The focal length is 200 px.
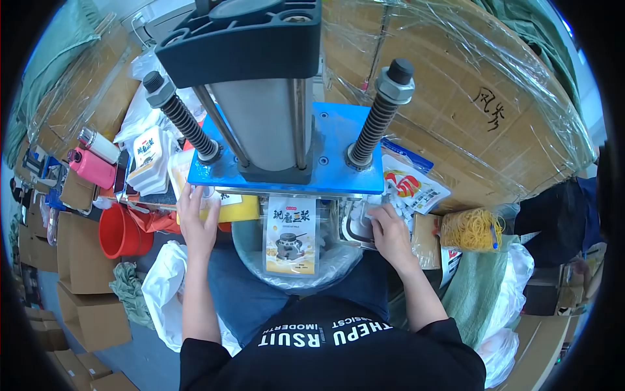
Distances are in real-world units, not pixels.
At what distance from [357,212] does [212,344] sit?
1.347ft

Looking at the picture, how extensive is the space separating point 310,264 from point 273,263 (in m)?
0.070

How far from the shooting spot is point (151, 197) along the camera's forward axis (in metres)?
0.440

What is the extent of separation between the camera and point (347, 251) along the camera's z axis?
1.662 ft

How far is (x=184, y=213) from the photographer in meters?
0.313

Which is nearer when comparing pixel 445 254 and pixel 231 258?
pixel 445 254

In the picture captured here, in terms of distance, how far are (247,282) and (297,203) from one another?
0.885 feet

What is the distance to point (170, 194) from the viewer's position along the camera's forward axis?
0.445m

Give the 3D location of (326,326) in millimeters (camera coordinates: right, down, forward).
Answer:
(29, 207, 258)

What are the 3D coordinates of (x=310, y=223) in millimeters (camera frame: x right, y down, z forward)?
(5, 60, 379)

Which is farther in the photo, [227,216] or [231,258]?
[231,258]

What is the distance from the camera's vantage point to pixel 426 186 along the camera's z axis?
33.3 cm

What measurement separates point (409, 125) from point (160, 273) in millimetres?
921

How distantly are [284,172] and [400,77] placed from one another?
5.24 inches

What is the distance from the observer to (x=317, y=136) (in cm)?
23.0

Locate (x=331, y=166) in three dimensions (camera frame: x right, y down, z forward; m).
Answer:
(0.027, -0.029, 0.220)

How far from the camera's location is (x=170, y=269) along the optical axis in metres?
0.619

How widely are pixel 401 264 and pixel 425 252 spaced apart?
0.109 m

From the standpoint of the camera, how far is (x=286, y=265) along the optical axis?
36.2 centimetres

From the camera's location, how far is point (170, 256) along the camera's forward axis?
0.622 metres
